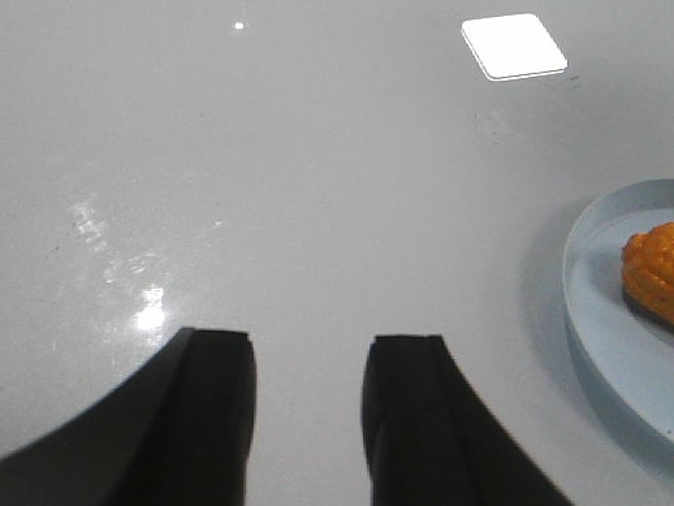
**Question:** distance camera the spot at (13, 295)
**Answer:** 0.345 m

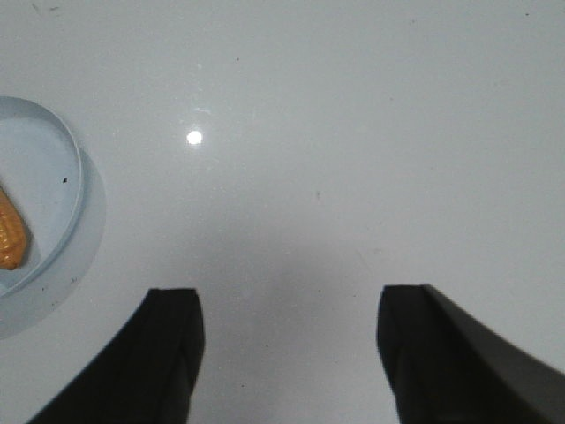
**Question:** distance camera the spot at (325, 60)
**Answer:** 0.390 m

